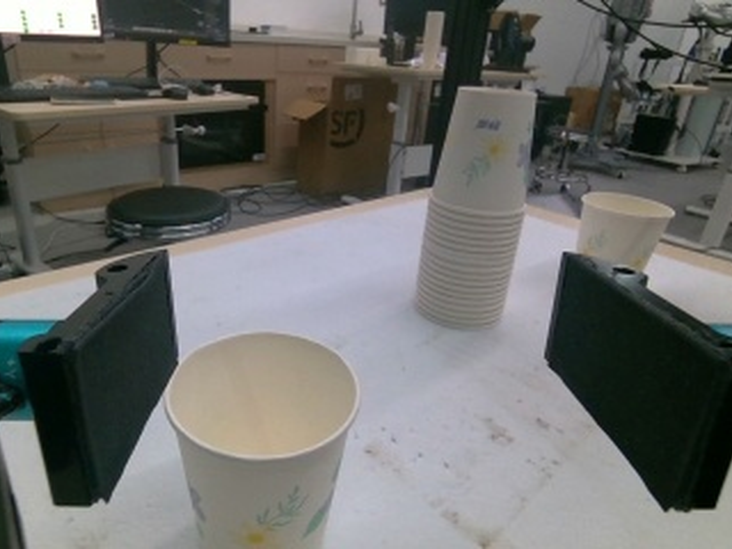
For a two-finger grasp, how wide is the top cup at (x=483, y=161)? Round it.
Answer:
Somewhere near 2 inches.
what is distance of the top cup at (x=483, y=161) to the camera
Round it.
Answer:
The top cup at (x=483, y=161) sits about 13 inches away.
